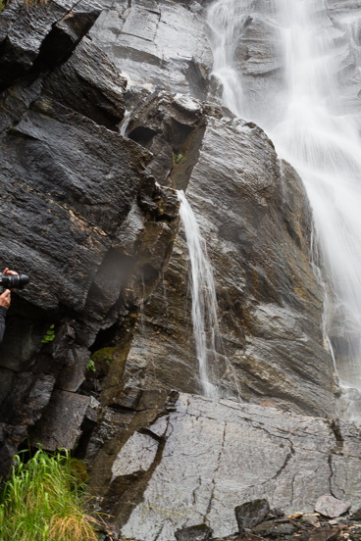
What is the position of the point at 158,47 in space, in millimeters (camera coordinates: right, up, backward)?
(-503, 5066, -14303)

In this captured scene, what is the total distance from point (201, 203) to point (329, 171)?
498cm

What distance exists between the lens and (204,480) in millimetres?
6131

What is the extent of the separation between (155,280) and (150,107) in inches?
150

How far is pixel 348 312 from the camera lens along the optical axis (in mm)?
10119

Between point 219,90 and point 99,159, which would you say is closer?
point 99,159

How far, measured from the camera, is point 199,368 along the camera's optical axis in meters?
7.94

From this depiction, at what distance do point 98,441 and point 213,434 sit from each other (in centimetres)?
114

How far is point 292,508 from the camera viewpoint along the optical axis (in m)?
5.90

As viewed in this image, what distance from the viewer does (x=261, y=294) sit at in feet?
30.0

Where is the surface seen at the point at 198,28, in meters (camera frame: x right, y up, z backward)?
(0.46, 6.14, -15.94)

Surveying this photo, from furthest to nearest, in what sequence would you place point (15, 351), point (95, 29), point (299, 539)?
point (95, 29) → point (15, 351) → point (299, 539)

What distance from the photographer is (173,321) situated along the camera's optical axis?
8.04 metres

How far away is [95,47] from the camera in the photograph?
791 centimetres

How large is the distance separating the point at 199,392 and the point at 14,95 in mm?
3981

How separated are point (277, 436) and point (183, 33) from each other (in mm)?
11417

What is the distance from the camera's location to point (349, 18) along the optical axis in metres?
16.6

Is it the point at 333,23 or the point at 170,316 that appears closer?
the point at 170,316

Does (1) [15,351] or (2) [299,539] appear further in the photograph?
(1) [15,351]

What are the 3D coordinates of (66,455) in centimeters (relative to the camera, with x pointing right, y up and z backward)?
(-107, -172, -625)

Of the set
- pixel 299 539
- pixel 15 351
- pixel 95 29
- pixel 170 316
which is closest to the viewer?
pixel 299 539

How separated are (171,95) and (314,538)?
25.5 ft

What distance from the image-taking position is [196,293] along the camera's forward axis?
8427 mm
